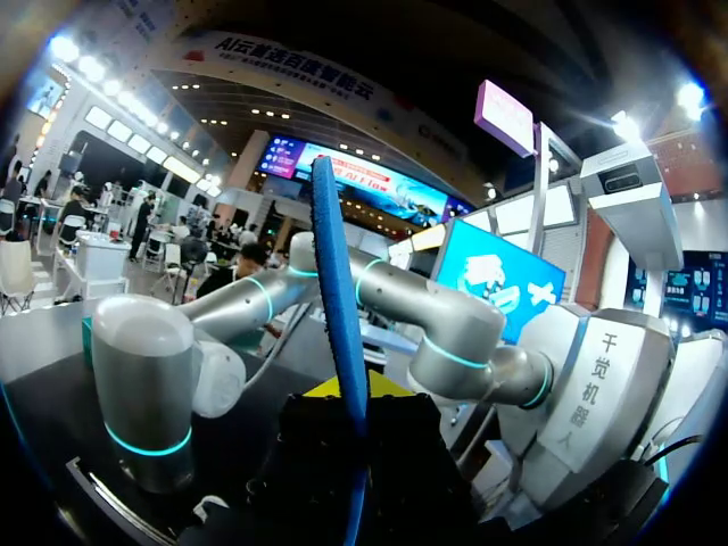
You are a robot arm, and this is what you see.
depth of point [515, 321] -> About 4.7 feet
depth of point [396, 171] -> About 21.4 feet
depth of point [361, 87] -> About 15.0 feet
